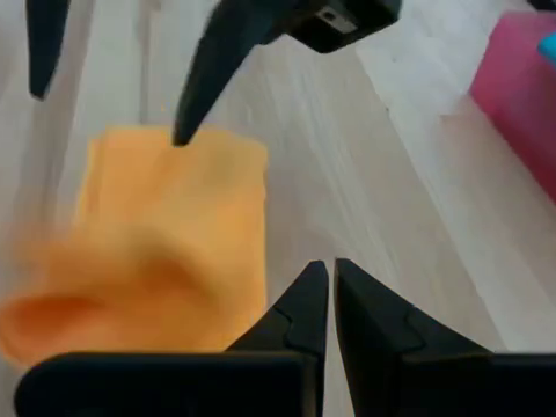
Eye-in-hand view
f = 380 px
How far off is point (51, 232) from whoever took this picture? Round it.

20 centimeters.

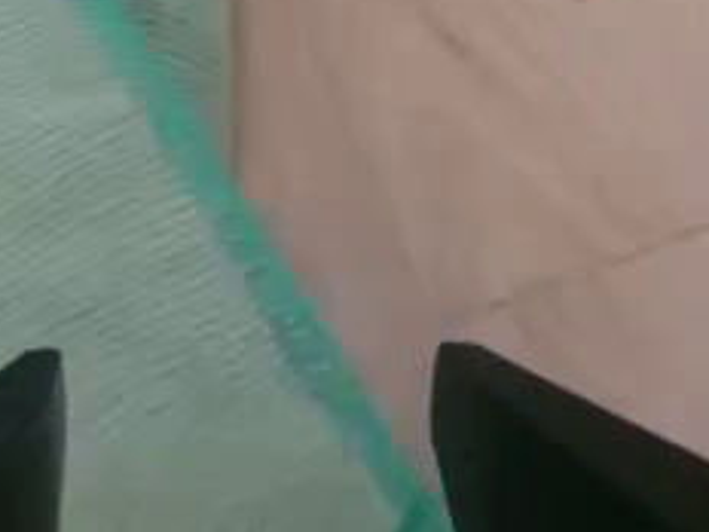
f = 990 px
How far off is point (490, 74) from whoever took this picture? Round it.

18 centimeters.

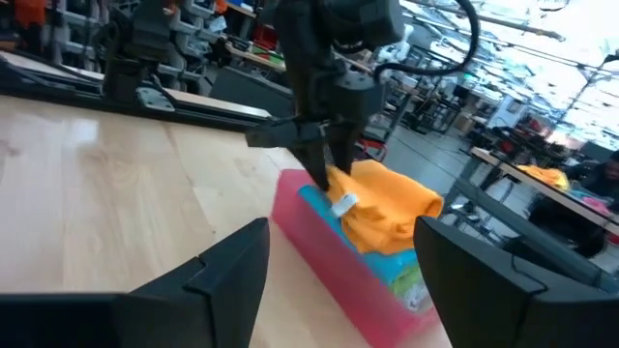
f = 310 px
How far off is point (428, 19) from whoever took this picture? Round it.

425 centimeters.

